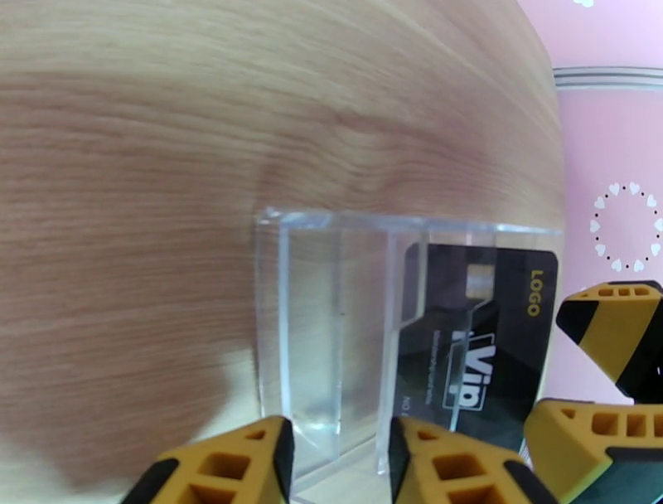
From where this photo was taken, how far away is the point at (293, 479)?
11.9 cm.
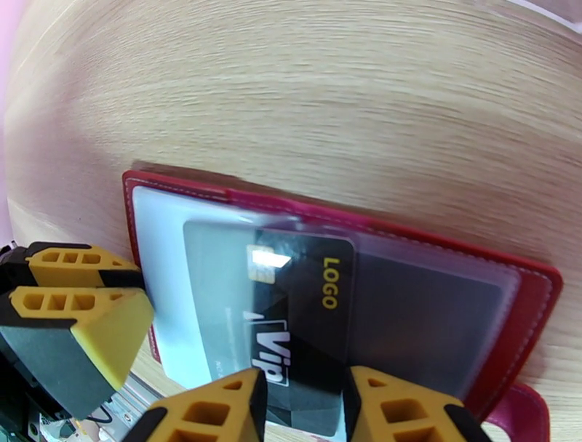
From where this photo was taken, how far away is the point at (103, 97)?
11.4 cm.
